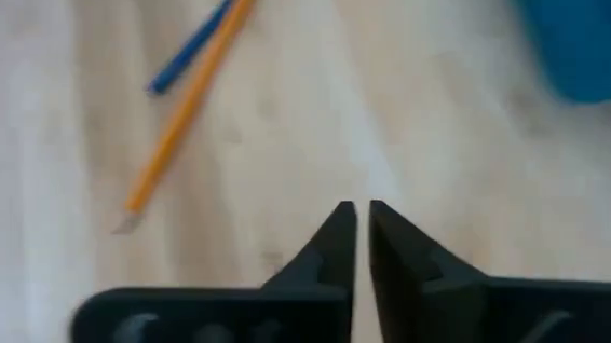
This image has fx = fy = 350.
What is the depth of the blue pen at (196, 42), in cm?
22.5
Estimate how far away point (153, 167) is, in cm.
20.5
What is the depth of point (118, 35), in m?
0.237
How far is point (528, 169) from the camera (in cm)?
18.3
